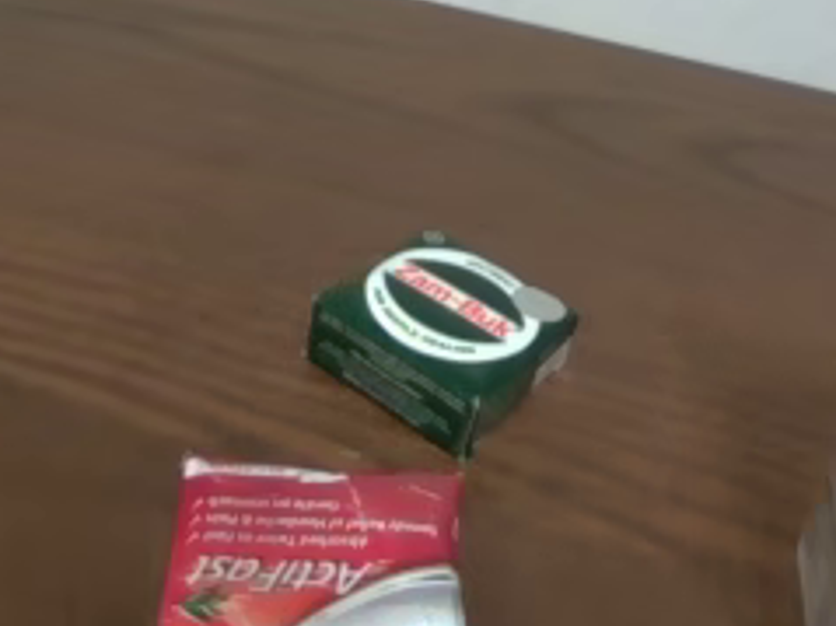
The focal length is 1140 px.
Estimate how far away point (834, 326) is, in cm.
42.7
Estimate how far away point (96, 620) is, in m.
0.274
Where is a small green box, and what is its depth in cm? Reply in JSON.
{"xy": [435, 333], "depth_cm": 34.3}
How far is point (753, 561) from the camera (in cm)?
32.3
